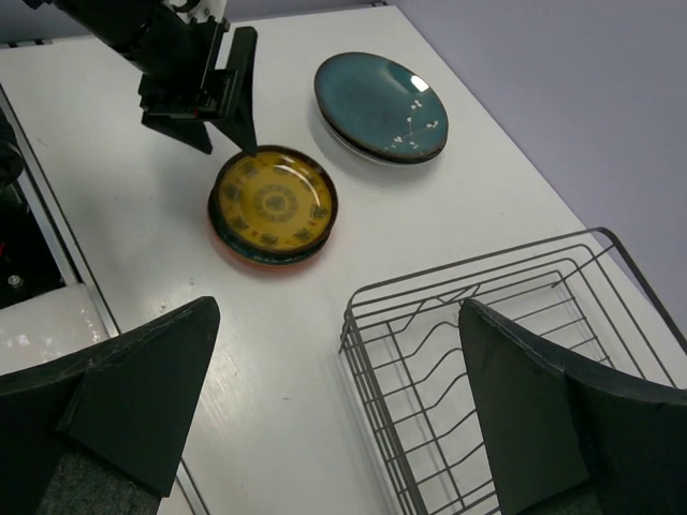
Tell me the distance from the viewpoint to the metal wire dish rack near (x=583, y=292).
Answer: 639 millimetres
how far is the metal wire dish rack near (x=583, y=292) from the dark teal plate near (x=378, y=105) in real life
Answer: 424 millimetres
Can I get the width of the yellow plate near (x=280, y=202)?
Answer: 146 millimetres
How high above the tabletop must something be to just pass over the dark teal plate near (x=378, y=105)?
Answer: 51 millimetres
